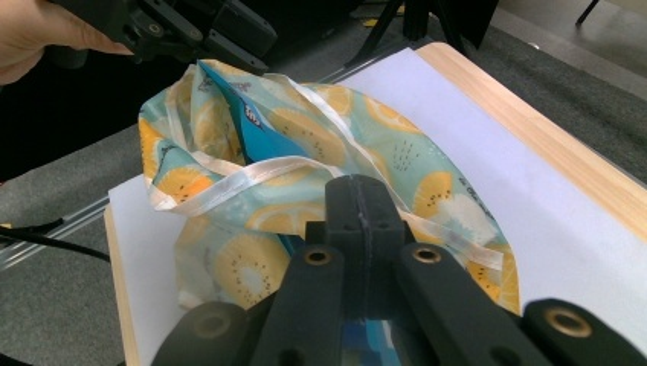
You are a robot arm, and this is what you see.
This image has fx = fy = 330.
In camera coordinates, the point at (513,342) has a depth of 48 mm.
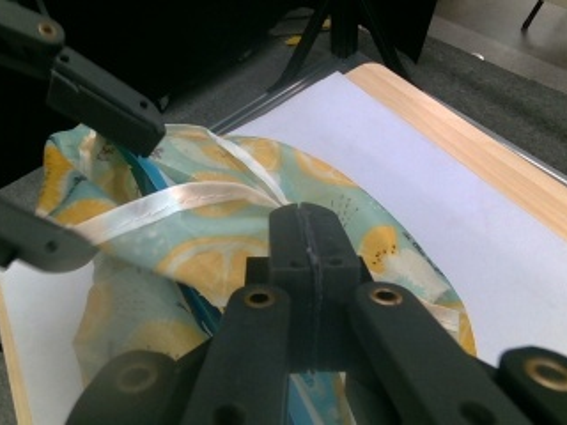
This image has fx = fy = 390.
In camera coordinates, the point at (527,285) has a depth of 357 mm.
